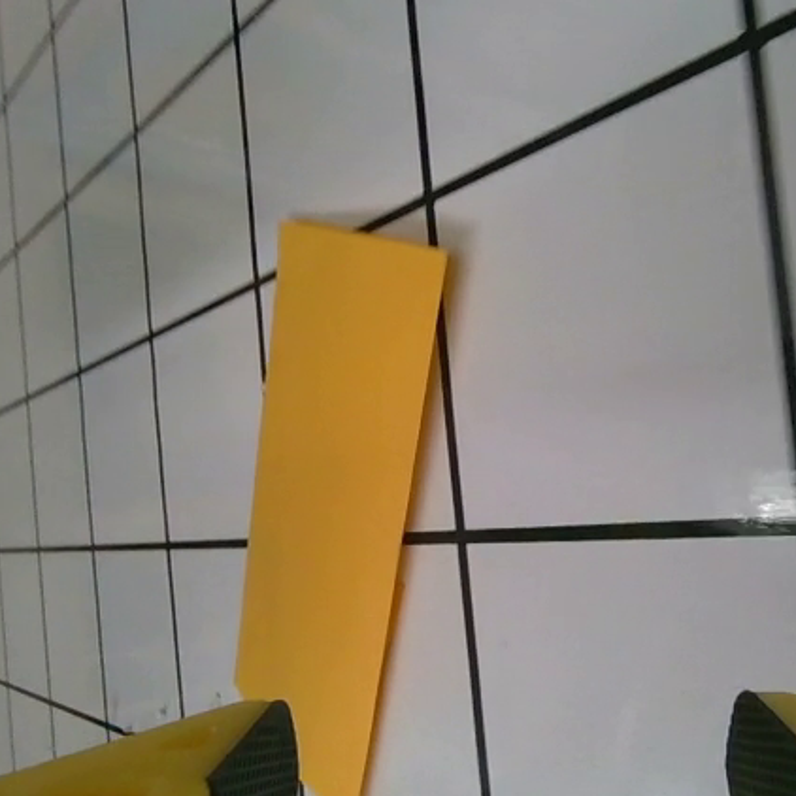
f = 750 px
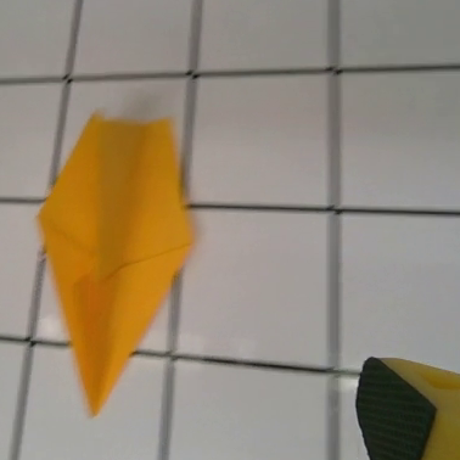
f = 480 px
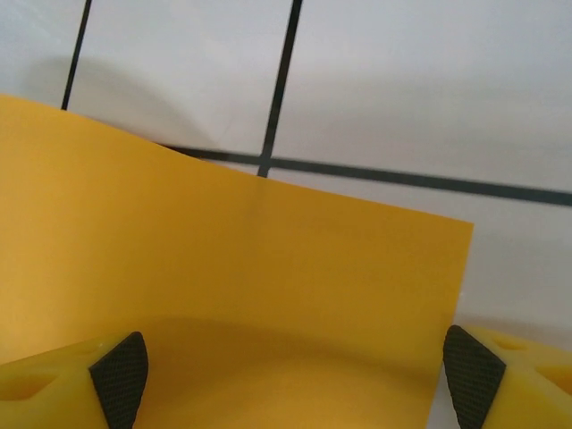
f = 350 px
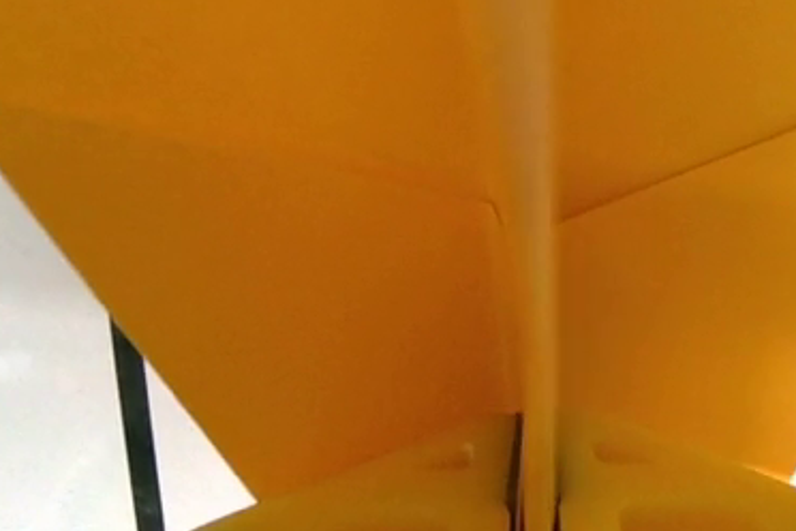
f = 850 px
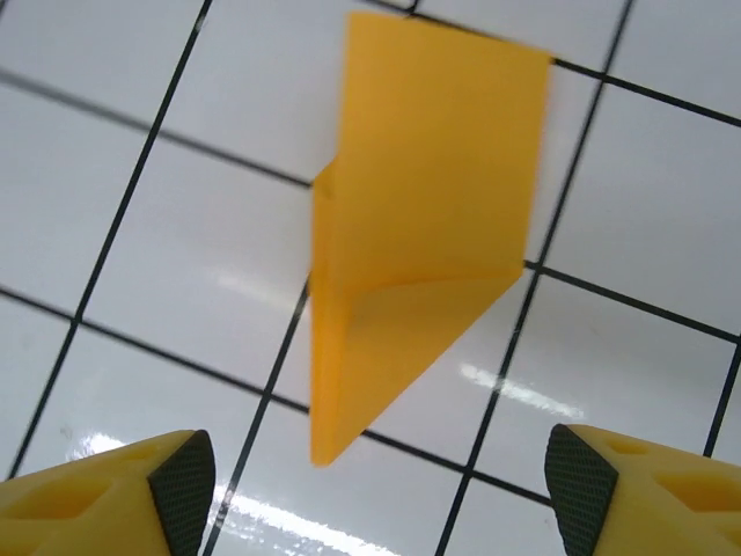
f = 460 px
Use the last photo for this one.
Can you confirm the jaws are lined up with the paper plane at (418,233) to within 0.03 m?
Yes
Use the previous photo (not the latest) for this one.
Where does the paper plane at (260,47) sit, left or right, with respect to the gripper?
Left
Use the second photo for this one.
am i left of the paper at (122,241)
No
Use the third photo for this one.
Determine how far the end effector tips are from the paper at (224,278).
0.04 m
